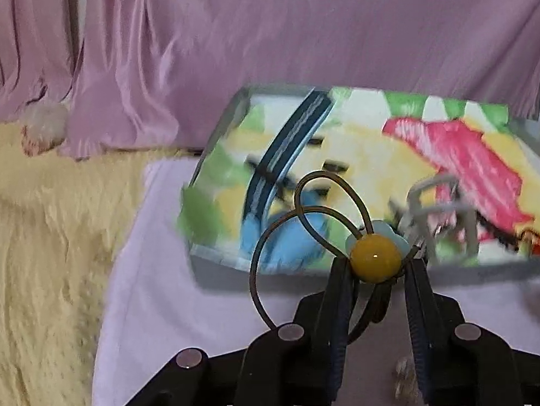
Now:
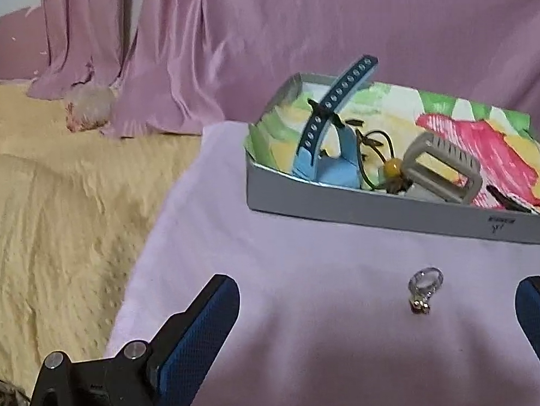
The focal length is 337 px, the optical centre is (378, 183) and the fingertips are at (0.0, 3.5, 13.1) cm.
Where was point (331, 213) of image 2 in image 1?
[290, 290]
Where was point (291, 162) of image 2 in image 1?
[239, 223]
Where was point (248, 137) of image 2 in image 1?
[182, 212]
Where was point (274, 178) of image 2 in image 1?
[218, 265]
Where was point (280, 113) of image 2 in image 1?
[225, 145]
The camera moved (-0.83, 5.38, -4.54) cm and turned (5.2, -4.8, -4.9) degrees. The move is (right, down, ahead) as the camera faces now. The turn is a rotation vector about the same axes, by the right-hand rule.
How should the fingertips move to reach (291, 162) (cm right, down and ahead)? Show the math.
Match in image 1: (239, 223)
Lens distortion: small
Without the rotation = (239, 223) rotated by (-5.2, 4.8, 4.9) degrees = (265, 242)
Disparity in y = 242 - 162 = 80 px
Pixels from centre = 242 - 183 = 59 px
Depth = (focal length * move down - pixels from centre * move ahead) / disparity = (337 * 5.38 - 59 * (-4.54)) / 80 = (1813.06 - (-267.86)) / 80 = 2080.92 / 80 = 26.0 cm
Right of the camera ~ -6.9 cm
Down from the camera ~ -1.7 cm
From the fingertips = (right, down, depth) - fingertips = (-6.9, -1.7, 26.0) - (0.0, 3.5, 13.1) = (-6.9, -5.2, 12.9) cm
If I closed now, would that point be between the fingertips? no
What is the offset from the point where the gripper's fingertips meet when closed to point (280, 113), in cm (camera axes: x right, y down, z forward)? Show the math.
Match in image 1: (225, 145)
Lens distortion: noticeable, but triangulation still works here
Without the rotation = (225, 145) rotated by (-5.2, 4.8, 4.9) degrees = (261, 165)
Disparity in y = 165 - 113 = 52 px
Pixels from centre = 165 - 183 = -18 px
Depth = (focal length * move down - pixels from centre * move ahead) / disparity = (337 * 5.38 - (-18) * (-4.54)) / 52 = (1813.06 - 81.72) / 52 = 1731.34 / 52 = 33.3 cm
Right of the camera ~ -10.2 cm
Down from the camera ~ -7.2 cm
From the fingertips = (right, down, depth) - fingertips = (-10.2, -7.2, 33.3) - (0.0, 3.5, 13.1) = (-10.2, -10.7, 20.2) cm
If I closed now, would that point be between the fingertips? no
